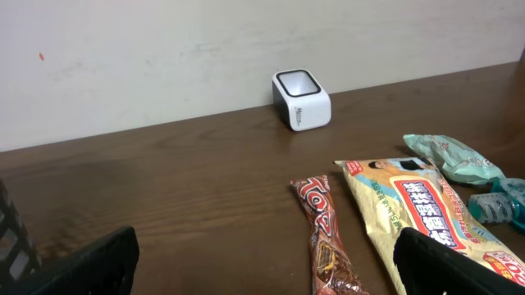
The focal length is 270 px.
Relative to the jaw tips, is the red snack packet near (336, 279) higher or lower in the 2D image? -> lower
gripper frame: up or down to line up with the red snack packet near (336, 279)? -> down
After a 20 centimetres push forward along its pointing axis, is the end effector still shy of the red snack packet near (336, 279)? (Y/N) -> N
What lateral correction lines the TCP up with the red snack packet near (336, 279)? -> 64 millimetres to the right
